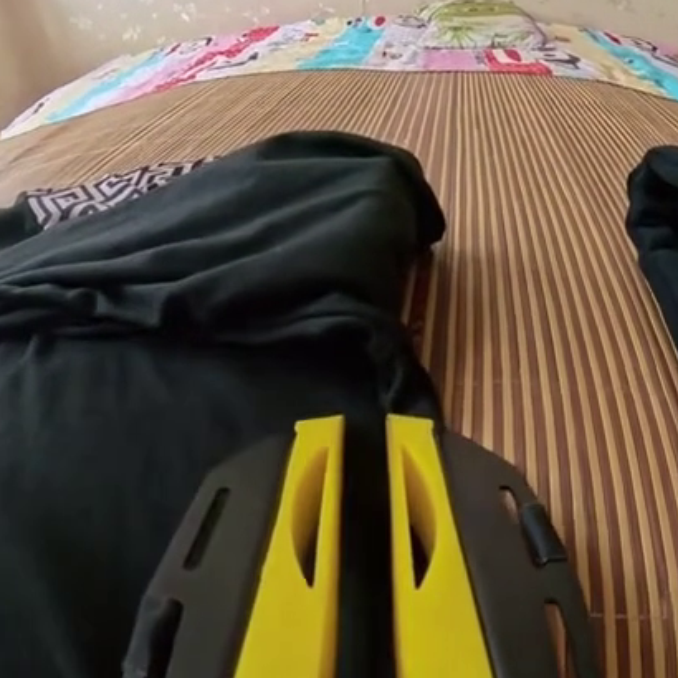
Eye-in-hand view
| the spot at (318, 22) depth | 168.7 cm |
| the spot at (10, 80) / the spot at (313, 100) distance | 218.1 cm |
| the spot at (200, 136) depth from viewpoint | 70.8 cm |
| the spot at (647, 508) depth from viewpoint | 18.3 cm |
